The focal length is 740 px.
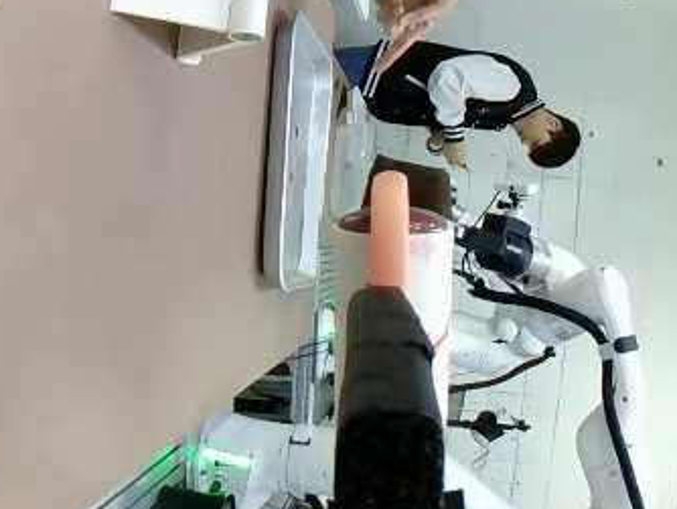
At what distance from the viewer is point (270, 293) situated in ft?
3.204

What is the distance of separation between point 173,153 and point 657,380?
3.776 meters

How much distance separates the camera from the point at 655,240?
3781mm

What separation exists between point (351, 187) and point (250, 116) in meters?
1.872

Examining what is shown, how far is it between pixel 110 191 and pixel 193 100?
173 mm

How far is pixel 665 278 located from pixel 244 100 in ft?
11.631

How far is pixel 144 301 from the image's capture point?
55.5 cm

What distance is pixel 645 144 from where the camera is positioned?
379.7 centimetres

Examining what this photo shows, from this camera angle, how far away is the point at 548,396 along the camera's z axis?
3890 millimetres

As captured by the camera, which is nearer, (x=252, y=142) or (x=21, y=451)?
(x=21, y=451)

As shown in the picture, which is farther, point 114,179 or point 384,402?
point 114,179

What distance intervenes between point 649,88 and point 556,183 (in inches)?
30.17

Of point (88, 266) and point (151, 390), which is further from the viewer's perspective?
point (151, 390)

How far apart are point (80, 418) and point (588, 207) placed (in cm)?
379.2

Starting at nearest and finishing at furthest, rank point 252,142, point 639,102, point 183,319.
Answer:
point 183,319
point 252,142
point 639,102

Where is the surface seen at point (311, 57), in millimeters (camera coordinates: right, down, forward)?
(-40, -298, 1085)

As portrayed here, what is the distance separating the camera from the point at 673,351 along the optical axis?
12.266ft

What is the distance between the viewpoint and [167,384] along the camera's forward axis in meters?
0.617

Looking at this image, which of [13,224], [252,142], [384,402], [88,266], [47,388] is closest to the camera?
[384,402]

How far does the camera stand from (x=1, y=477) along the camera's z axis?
0.359m

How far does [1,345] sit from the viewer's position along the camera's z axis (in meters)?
0.360

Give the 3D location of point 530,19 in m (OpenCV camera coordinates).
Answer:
(1.082, -1.345, 3.948)

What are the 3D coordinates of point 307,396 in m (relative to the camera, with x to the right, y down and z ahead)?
(-0.097, 0.440, 2.252)
